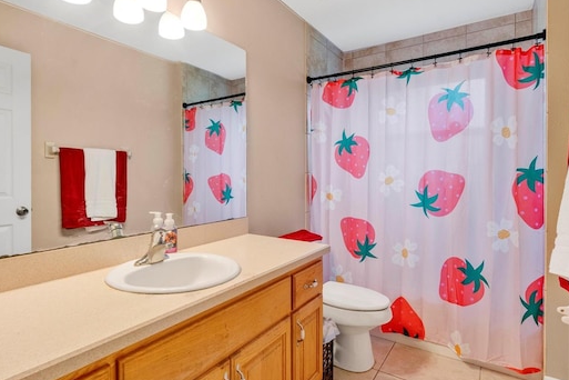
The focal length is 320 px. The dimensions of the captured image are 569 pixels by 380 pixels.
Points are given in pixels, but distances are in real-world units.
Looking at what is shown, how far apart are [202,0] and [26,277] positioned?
4.75 ft

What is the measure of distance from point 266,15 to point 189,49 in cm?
76

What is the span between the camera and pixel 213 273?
1271 mm

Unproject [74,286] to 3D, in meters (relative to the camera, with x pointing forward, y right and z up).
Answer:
(0.99, -0.65, -0.30)

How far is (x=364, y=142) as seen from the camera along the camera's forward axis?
227cm

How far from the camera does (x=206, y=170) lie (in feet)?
5.55

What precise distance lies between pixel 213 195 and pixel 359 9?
5.46 ft

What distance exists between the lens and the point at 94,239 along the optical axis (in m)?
1.18

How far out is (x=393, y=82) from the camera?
2131mm

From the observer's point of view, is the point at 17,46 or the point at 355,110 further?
the point at 355,110

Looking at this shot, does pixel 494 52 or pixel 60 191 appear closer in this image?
pixel 60 191

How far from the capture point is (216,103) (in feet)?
5.75

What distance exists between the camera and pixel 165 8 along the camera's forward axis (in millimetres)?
1347

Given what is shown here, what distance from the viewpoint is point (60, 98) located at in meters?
1.08

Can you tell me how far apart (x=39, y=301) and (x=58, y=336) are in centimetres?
26

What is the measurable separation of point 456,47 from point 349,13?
0.94 metres

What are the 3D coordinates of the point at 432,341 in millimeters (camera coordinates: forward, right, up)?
(2150, 960, -984)

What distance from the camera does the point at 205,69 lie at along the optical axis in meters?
1.68

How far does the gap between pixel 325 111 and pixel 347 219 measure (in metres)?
0.82

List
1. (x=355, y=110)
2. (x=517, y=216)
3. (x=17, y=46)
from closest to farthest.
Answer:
(x=17, y=46) < (x=517, y=216) < (x=355, y=110)

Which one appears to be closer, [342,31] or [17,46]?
[17,46]

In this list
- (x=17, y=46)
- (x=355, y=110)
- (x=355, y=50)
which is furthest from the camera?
(x=355, y=50)

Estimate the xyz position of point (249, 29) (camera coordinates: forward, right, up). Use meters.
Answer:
(1.92, -0.22, 0.98)
